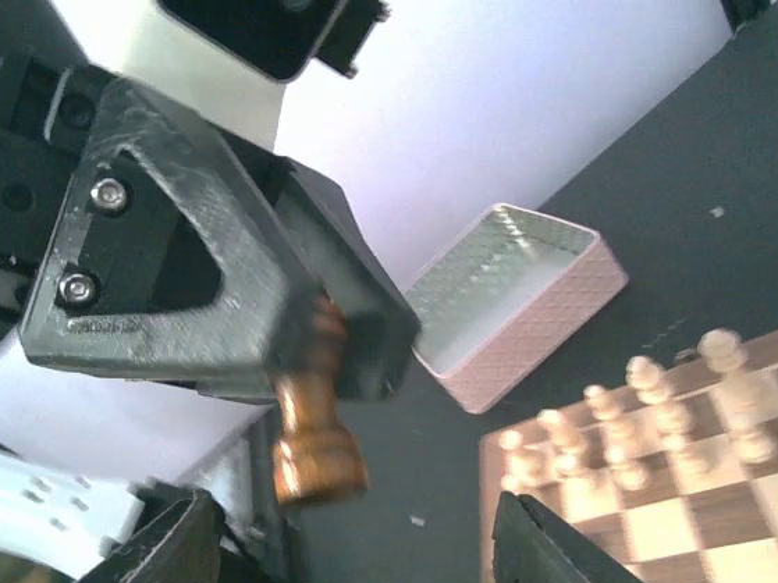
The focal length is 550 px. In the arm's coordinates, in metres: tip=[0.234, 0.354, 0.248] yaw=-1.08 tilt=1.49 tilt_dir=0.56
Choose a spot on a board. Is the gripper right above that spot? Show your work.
Board: at (704, 539)
Spot straight below the gripper: below the picture
Gap right in the picture ≈ 0.038 m
Gap up in the picture ≈ 0.103 m
Picture right, in the arm's axes = (cos(yaw), sin(yaw)) = (cos(-1.08), sin(-1.08)) = (0.471, -0.882)
Picture up, in the arm's axes = (-sin(yaw), cos(yaw)) = (0.882, 0.471)
Move = gap right * picture right + gap up * picture up = 0.038 * (0.471, -0.882) + 0.103 * (0.882, 0.471) = (0.109, 0.015) m
Target = tip + move = (0.234, 0.354) + (0.109, 0.015) = (0.343, 0.369) m
Distance to move = sqrt(0.109^2 + 0.015^2) = 0.110 m
Lined up (within 0.02 m)? 0.110 >= 0.02, so no
